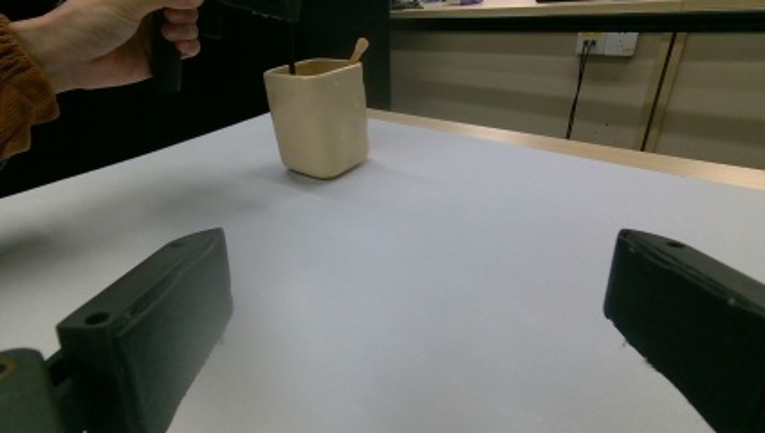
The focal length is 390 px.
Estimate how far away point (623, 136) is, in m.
1.356
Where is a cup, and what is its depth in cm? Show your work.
Location: (316, 98)
Edges: (275, 127), (365, 109)
Apparent size = sqrt((365 - 275)^2 + (127 - 109)^2) = 92 px
True size: about 9.7 cm
Depth = focal length * true size / apparent size = 390 * 9.7 / 92 = 41.1 cm
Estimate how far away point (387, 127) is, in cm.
56.3
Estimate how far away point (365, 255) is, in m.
0.304
